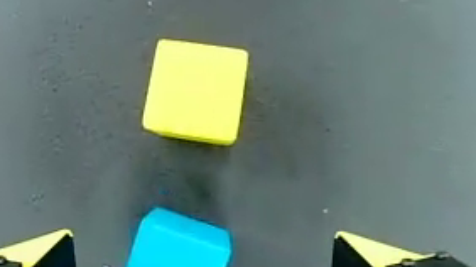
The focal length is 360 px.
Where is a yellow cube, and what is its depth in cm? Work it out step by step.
Location: (198, 78)
Edges: (188, 140), (203, 45)
Size in pixels = √((203 − 188)² + (140 − 45)²) = 96 px
Real size ≈ 3.1 cm
Depth = focal length × real size ÷ size in pixels = 360 × 3.1 ÷ 96 = 11.6 cm
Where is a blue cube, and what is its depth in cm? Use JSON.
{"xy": [179, 256], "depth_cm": 10.3}
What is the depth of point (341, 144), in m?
0.136
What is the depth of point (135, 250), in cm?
10.4
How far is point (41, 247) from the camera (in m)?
0.086
